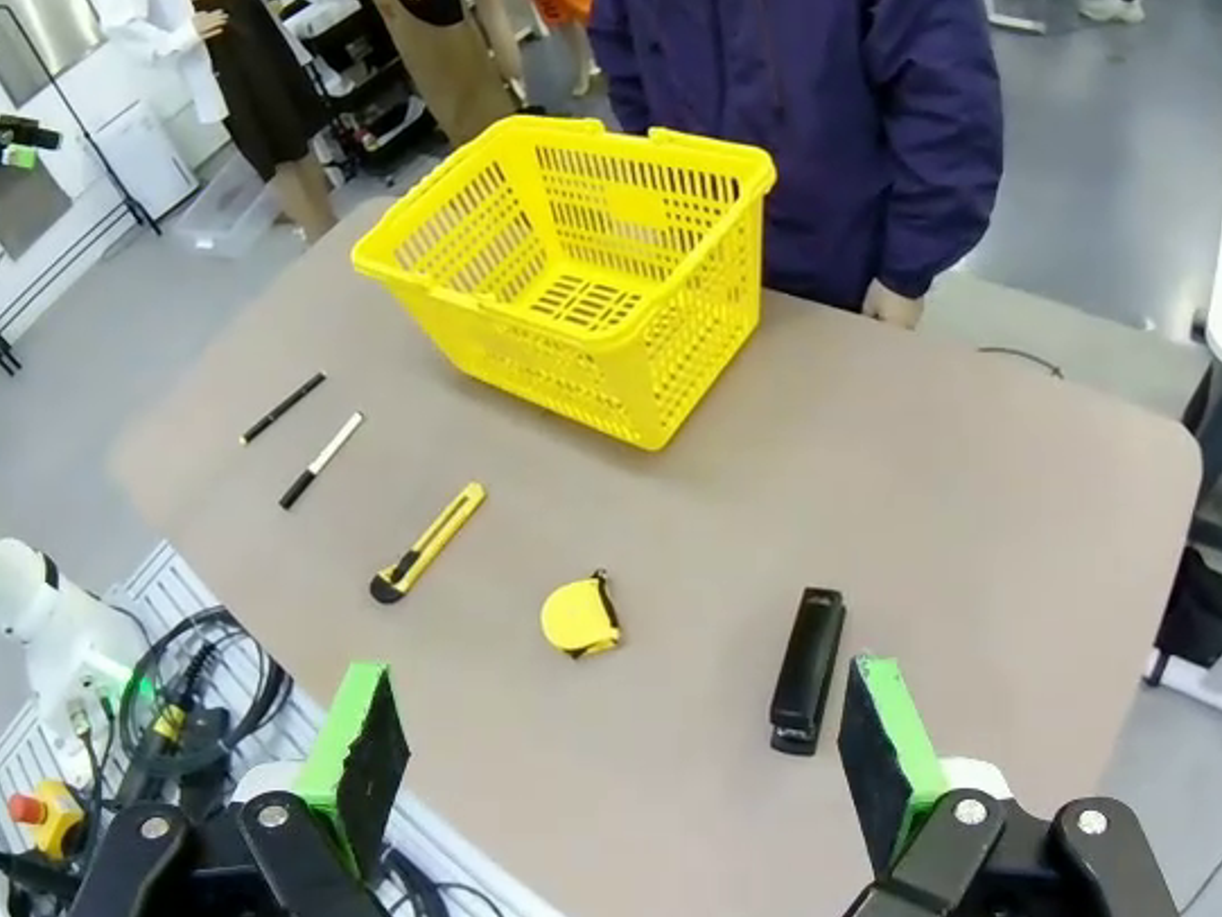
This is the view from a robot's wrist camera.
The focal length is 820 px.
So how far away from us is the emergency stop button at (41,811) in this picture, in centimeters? 73.5 centimeters
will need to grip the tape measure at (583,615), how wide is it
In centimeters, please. 5.8 centimeters
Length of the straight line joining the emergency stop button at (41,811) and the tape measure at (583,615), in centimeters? 73.6 centimeters
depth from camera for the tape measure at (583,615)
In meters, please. 0.636 meters
